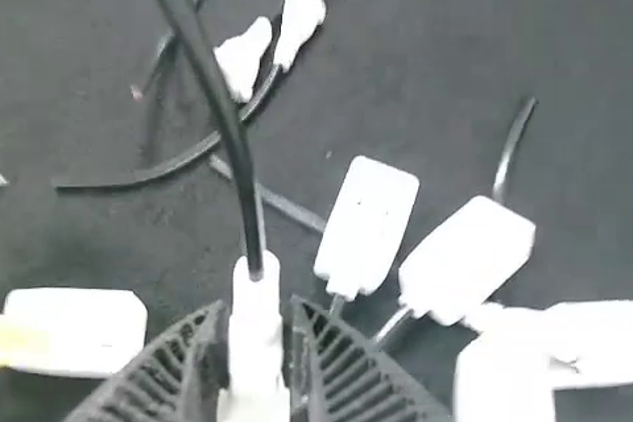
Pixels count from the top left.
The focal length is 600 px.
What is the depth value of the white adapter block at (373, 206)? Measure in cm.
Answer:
25.2cm
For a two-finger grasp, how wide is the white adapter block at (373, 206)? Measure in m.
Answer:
0.031m
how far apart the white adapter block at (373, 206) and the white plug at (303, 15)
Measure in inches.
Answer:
4.3in
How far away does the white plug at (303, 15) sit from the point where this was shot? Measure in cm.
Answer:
29.4cm
